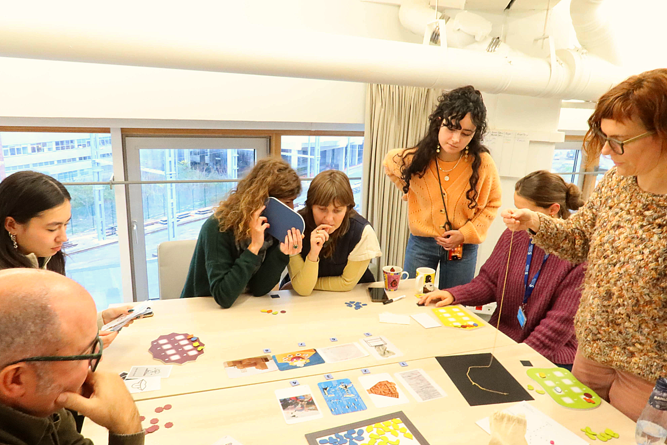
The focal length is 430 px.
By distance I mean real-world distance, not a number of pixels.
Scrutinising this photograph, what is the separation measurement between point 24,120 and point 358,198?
2.62 m

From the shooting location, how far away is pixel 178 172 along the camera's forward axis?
3433mm

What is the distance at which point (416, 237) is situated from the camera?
2.57 metres

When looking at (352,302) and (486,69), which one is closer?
(352,302)

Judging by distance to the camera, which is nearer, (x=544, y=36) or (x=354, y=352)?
(x=354, y=352)

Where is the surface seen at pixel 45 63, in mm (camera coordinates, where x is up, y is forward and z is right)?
(996, 2686, -1797)

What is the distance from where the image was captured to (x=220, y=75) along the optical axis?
10.0 feet

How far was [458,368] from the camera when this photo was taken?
1522 mm

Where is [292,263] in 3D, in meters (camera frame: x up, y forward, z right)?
(-0.20, 2.11, -0.20)

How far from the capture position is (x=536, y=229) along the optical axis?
61.0 inches

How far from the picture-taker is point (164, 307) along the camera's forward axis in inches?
74.9

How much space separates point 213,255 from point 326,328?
633 mm

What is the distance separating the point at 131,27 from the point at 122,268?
2.05 m

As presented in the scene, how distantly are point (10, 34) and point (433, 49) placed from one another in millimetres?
2152

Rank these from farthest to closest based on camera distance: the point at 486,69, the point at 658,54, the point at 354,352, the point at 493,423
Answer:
the point at 658,54 → the point at 486,69 → the point at 354,352 → the point at 493,423

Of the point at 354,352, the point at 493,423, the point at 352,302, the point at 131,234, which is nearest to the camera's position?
the point at 493,423

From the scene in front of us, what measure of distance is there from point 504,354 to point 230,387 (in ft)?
3.36

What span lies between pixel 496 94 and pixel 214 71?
7.04 feet

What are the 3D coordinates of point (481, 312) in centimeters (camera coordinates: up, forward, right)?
(-65, 306, 106)

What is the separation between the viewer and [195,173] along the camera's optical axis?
349 cm

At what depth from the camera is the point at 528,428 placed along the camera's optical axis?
4.06 feet

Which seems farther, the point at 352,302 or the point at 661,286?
the point at 352,302

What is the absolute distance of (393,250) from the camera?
12.6 ft
